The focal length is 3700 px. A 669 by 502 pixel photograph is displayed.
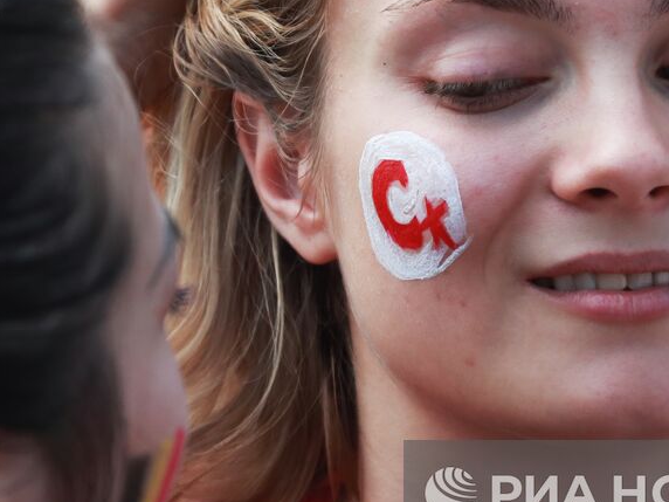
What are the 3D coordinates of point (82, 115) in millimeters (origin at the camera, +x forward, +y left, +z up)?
(2869, 195, 105)

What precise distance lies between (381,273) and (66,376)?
103 cm

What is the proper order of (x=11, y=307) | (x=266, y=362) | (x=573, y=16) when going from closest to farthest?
(x=11, y=307), (x=573, y=16), (x=266, y=362)

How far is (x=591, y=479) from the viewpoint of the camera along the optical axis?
12.4ft

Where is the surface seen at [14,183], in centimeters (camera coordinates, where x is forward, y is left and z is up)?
(270, 23, 5)

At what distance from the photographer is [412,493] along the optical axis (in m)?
3.94

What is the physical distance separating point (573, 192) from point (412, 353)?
33 cm

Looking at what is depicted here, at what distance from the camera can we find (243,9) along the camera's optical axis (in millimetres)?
4184

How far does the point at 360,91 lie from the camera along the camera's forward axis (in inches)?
151

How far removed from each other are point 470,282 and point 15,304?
1.03 m

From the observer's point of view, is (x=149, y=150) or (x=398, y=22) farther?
(x=149, y=150)

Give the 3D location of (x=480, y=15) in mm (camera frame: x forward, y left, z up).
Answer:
(3661, -144, 233)

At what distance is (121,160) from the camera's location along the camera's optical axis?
2.96 m

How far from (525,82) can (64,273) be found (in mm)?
980

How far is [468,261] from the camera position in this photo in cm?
365

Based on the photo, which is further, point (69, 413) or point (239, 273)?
point (239, 273)

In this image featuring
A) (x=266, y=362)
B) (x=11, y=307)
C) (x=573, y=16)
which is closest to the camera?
(x=11, y=307)

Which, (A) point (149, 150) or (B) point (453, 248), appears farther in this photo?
(A) point (149, 150)

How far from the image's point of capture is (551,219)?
3.59 meters

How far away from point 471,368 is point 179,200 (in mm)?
926

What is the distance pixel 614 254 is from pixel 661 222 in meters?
0.06

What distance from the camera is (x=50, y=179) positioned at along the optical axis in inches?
109

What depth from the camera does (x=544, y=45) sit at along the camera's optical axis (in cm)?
363
